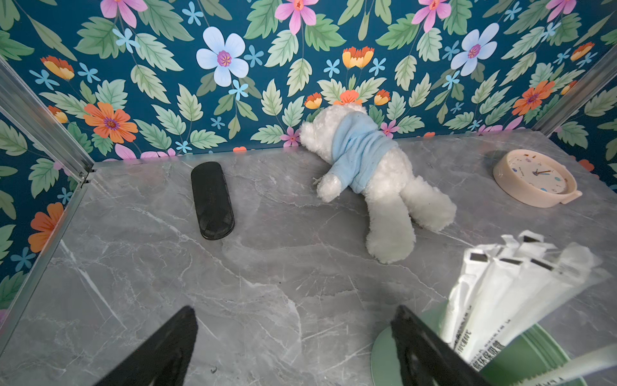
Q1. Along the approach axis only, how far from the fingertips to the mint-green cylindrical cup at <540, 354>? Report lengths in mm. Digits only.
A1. 37

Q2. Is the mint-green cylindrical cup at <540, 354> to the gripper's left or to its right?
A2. right

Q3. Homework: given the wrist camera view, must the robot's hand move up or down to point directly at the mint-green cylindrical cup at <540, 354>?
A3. down

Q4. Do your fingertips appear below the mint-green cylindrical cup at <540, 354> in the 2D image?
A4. no

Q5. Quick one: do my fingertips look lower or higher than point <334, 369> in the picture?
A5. higher

